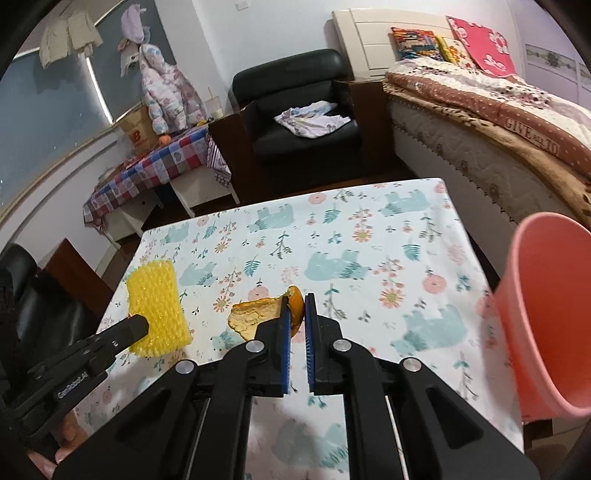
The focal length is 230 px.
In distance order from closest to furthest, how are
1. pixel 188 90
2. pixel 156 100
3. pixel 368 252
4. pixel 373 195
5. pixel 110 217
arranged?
pixel 368 252
pixel 373 195
pixel 156 100
pixel 188 90
pixel 110 217

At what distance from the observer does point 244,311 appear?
13.9cm

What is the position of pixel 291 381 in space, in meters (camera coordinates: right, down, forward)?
(-0.004, 0.108, 0.156)

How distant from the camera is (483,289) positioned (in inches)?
5.84

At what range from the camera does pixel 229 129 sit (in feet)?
3.300

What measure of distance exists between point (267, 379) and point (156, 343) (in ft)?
0.450

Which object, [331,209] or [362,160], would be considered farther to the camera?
[362,160]

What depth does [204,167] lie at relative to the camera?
119.0cm

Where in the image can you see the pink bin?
(547,314)

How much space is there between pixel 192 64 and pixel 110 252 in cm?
167.0

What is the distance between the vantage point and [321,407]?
135mm

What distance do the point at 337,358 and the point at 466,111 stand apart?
0.796 m

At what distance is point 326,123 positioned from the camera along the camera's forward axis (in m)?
1.012

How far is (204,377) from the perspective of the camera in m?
0.062

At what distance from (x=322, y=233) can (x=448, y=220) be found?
0.494 feet

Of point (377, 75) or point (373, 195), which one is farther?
point (377, 75)

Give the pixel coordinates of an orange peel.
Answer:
[255, 318]

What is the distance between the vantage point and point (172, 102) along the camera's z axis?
110.9 centimetres

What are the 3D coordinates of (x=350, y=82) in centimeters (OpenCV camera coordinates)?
(26.9, -80.7, 90.6)
